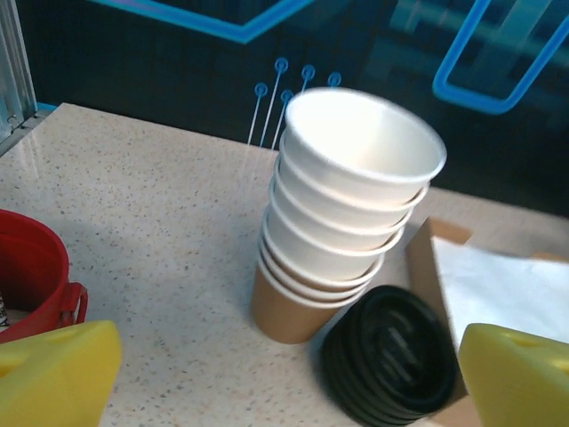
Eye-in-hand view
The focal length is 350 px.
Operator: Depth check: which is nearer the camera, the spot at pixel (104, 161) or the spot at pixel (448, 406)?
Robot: The spot at pixel (448, 406).
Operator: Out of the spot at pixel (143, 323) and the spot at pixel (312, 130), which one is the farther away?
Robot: The spot at pixel (143, 323).
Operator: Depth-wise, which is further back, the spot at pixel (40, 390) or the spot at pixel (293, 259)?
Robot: The spot at pixel (293, 259).
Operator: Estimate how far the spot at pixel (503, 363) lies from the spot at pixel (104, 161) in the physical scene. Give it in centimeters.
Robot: 43.4 cm.
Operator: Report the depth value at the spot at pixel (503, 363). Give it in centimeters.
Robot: 7.5 cm.
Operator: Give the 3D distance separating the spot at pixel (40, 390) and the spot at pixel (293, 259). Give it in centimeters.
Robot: 15.4 cm.
